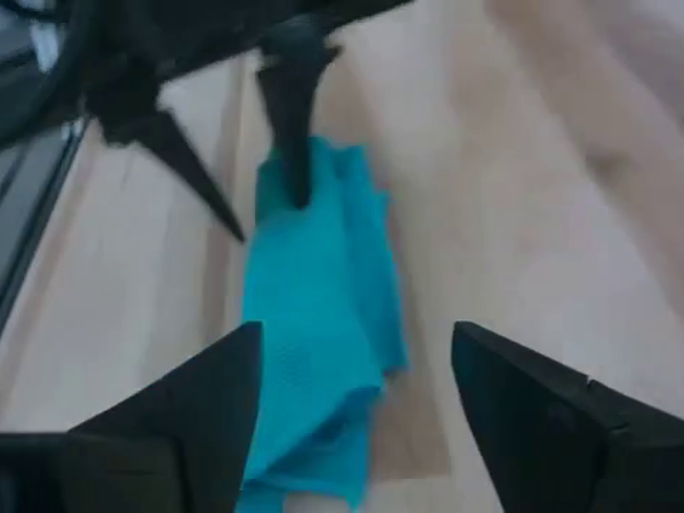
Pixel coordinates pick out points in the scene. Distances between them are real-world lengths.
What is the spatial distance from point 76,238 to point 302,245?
176 millimetres

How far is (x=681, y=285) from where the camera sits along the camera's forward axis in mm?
179

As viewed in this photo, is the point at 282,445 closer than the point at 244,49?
Yes

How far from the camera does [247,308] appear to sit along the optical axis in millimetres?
207

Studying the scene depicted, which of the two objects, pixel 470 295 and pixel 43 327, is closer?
pixel 470 295

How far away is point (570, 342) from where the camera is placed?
17.6cm

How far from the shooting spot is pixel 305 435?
0.16 m

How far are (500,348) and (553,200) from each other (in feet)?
0.49

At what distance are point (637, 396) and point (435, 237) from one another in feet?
0.33

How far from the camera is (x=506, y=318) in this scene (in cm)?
18.8

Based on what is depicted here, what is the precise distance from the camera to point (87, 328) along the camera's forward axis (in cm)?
24.4

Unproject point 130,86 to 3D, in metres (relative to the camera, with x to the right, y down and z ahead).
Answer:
(-0.083, -0.067, 0.176)

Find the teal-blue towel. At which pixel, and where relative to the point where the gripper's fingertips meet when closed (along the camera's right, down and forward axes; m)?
(319, 299), offset (-0.013, -0.001, 0.084)

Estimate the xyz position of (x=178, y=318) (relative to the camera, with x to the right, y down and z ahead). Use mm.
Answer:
(-84, 32, 231)

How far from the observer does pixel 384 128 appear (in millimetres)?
279

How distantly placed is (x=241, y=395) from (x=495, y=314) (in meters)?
0.13

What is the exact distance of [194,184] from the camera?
21.7 centimetres

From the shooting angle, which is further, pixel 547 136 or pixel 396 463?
pixel 547 136
